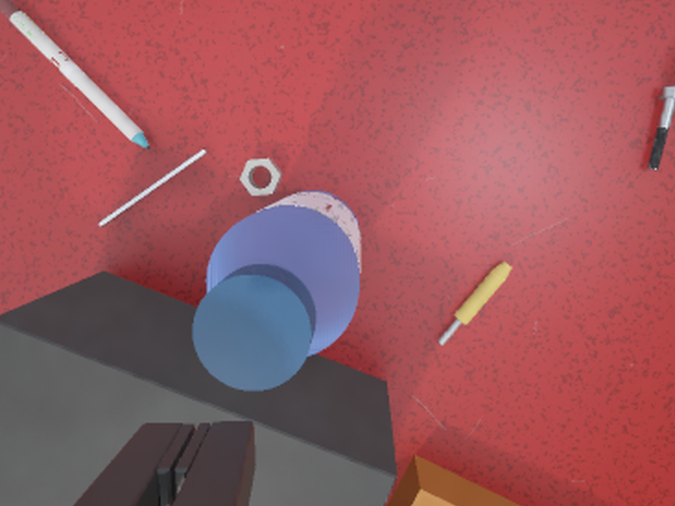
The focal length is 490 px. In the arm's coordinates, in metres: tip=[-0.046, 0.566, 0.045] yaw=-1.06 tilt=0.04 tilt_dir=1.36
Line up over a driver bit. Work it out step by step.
Driver bit: at (153, 187)
Where the gripper would land: (236, 380)
Error right in the image ≈ -0.083 m
Error up in the image ≈ 0.043 m
Image right, in the arm's axes = (cos(yaw), sin(yaw)) = (cos(-1.06), sin(-1.06)) = (0.489, -0.872)
Image up, in the arm's axes = (-sin(yaw), cos(yaw)) = (0.872, 0.489)
Move = error right * image right + error up * image up = -0.083 * (0.489, -0.872) + 0.043 * (0.872, 0.489) = (-0.003, 0.093) m
Target = tip + move = (-0.046, 0.566) + (-0.003, 0.093) = (-0.049, 0.659) m
Distance to move = sqrt((-0.003)^2 + 0.093^2) = 0.093 m
Already lined up (within 0.02 m)? 0.093 >= 0.02, so no
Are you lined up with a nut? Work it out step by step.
Nut: at (249, 181)
Where the gripper would land: (236, 380)
Error right in the image ≈ -0.029 m (measured parallel to the ground, though from here the point appears right of the landing spot)
Error up in the image ≈ 0.045 m
Image right, in the arm's axes = (cos(yaw), sin(yaw)) = (cos(-1.06), sin(-1.06)) = (0.489, -0.872)
Image up, in the arm's axes = (-sin(yaw), cos(yaw)) = (0.872, 0.489)
Move = error right * image right + error up * image up = -0.029 * (0.489, -0.872) + 0.045 * (0.872, 0.489) = (0.025, 0.047) m
Target = tip + move = (-0.046, 0.566) + (0.025, 0.047) = (-0.021, 0.613) m
Distance to move = sqrt(0.025^2 + 0.047^2) = 0.053 m
Lined up (within 0.02 m)? 0.053 >= 0.02, so no
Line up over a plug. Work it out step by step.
Plug: at (476, 300)
Where the gripper would land: (236, 380)
Error right in the image ≈ 0.094 m
Error up in the image ≈ -0.023 m (measured parallel to the ground, though from here the point appears above the landing spot)
Image right, in the arm's axes = (cos(yaw), sin(yaw)) = (cos(-1.06), sin(-1.06)) = (0.489, -0.872)
Image up, in the arm's axes = (-sin(yaw), cos(yaw)) = (0.872, 0.489)
Move = error right * image right + error up * image up = 0.094 * (0.489, -0.872) + (-0.023) * (0.872, 0.489) = (0.026, -0.093) m
Target = tip + move = (-0.046, 0.566) + (0.026, -0.093) = (-0.020, 0.473) m
Distance to move = sqrt(0.026^2 + (-0.093)^2) = 0.097 m
Already lined up (within 0.02 m)? 0.097 >= 0.02, so no
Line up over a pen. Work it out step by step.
Pen: at (72, 72)
Where the gripper would land: (236, 380)
Error right in the image ≈ -0.122 m
Error up in the image ≈ 0.106 m
Image right, in the arm's axes = (cos(yaw), sin(yaw)) = (cos(-1.06), sin(-1.06)) = (0.489, -0.872)
Image up, in the arm's axes = (-sin(yaw), cos(yaw)) = (0.872, 0.489)
Move = error right * image right + error up * image up = -0.122 * (0.489, -0.872) + 0.106 * (0.872, 0.489) = (0.033, 0.158) m
Target = tip + move = (-0.046, 0.566) + (0.033, 0.158) = (-0.013, 0.724) m
Distance to move = sqrt(0.033^2 + 0.158^2) = 0.161 m
Already lined up (within 0.02 m)? 0.161 >= 0.02, so no
